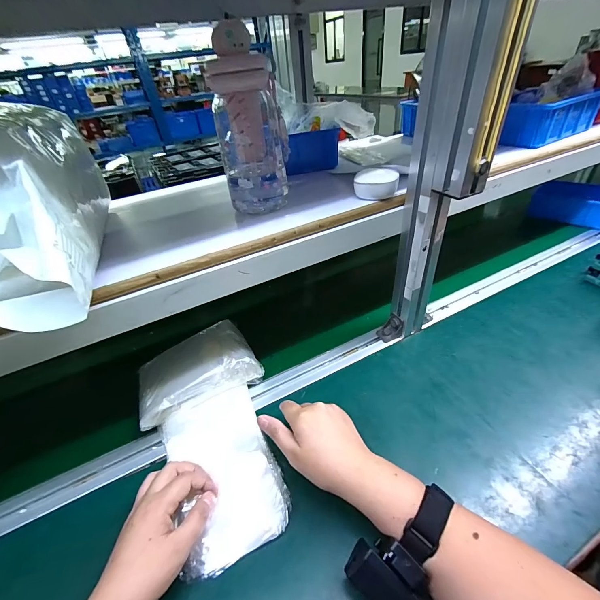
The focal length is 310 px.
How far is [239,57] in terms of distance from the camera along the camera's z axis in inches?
12.74

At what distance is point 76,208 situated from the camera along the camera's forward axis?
290mm

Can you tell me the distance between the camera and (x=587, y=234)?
2.456 feet

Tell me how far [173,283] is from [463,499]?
387mm

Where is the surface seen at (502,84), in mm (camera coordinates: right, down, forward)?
(184, -196, 277)

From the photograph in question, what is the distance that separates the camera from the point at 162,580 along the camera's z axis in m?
0.262

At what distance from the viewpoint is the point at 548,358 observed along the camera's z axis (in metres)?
0.463

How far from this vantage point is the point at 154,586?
0.257 meters

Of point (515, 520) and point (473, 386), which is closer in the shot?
point (515, 520)

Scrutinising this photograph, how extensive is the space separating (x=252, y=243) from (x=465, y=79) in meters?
0.260

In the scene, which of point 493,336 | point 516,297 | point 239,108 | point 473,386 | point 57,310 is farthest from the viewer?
point 516,297

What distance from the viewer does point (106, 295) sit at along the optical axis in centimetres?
29.7

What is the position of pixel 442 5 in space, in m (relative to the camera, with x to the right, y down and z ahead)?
(0.132, -0.272, 0.282)

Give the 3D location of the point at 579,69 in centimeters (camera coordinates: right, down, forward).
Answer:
(47.0, -38.7, 51.5)

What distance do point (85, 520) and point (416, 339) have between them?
525mm

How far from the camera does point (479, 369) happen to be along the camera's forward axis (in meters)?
0.465

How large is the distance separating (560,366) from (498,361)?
8.0 centimetres

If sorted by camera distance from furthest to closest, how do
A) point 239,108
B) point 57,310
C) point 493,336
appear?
1. point 493,336
2. point 239,108
3. point 57,310

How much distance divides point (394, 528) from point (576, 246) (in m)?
0.775

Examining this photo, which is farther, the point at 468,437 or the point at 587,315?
the point at 587,315

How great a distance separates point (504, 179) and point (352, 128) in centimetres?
28.1

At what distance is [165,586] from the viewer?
26.5cm
